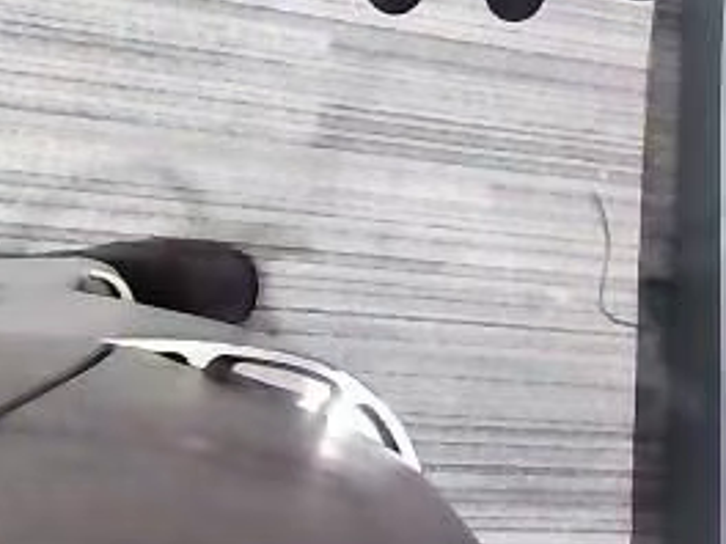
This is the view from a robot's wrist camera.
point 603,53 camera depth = 64 cm
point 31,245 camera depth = 59 cm
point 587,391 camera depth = 63 cm
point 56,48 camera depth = 59 cm
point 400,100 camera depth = 62 cm
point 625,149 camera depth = 64 cm
